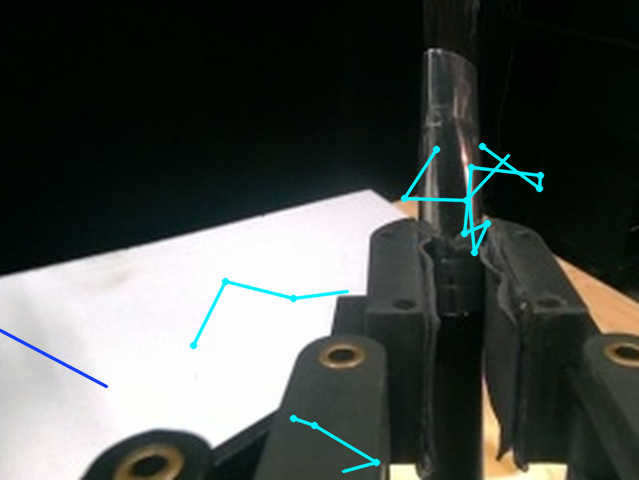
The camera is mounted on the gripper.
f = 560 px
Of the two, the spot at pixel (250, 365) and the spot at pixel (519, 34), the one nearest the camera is the spot at pixel (250, 365).
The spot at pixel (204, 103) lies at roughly 117.2 centimeters from the camera.
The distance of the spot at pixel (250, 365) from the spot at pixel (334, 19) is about 103.1 centimeters.
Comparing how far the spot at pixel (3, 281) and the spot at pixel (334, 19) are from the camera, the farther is the spot at pixel (334, 19).
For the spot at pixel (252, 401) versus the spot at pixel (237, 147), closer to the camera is the spot at pixel (252, 401).
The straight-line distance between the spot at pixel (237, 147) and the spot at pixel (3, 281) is 83.2 centimeters.
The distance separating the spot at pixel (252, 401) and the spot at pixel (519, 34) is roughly 119.3 centimeters.
